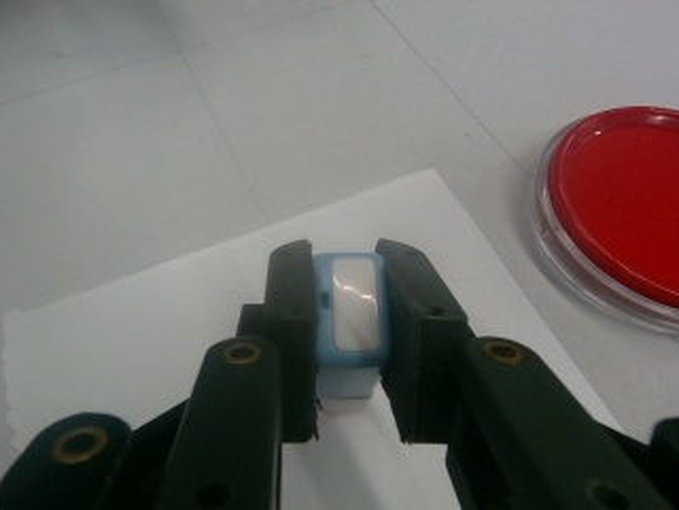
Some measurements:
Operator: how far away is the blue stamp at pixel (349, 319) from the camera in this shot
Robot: It's 0.088 m away.
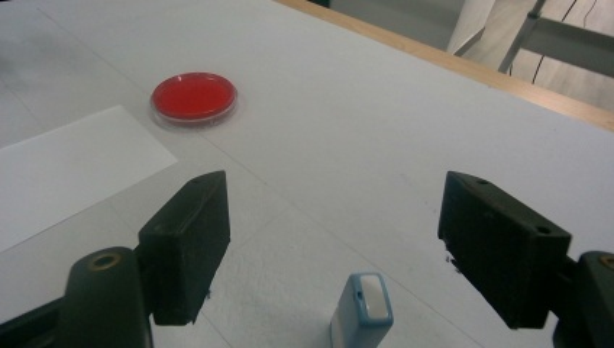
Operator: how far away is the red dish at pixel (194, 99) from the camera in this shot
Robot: It's 0.294 m away.
